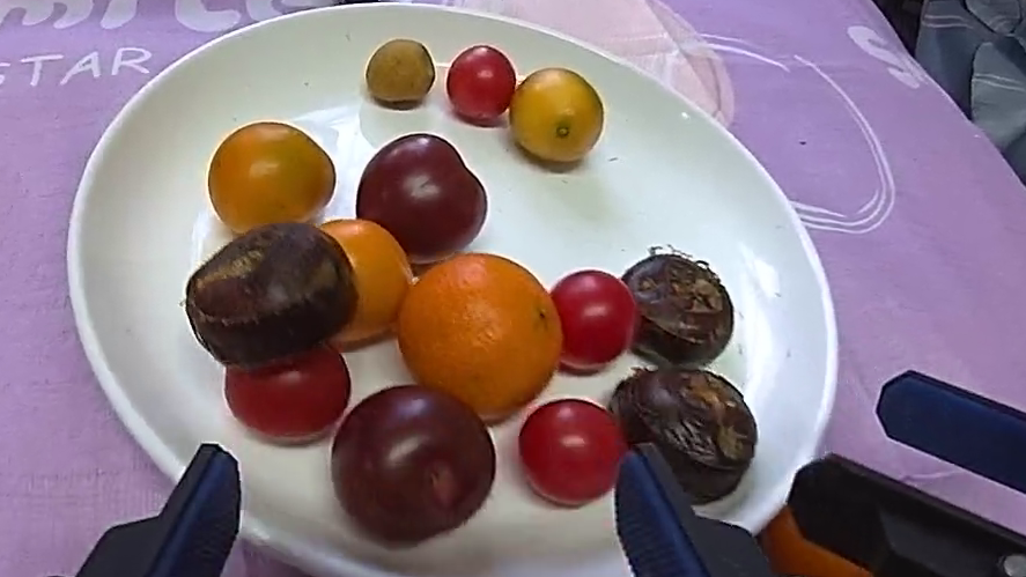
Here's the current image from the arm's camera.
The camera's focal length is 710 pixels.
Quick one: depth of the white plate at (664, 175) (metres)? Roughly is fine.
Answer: Approx. 0.29 metres
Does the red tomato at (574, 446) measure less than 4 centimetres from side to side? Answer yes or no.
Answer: Yes
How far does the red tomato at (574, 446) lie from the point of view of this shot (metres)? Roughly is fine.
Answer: Approx. 0.17 metres
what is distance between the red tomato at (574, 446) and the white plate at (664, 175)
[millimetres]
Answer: Approx. 156 millimetres
